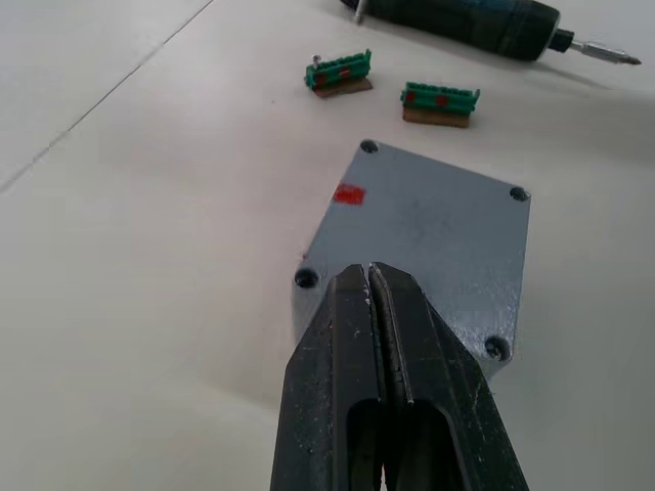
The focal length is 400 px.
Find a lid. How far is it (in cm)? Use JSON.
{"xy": [430, 230], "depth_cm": 13.0}
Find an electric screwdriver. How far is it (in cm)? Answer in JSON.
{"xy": [461, 18], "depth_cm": 28.1}
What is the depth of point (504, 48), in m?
0.283
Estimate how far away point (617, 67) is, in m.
0.297
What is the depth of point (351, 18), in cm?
30.9
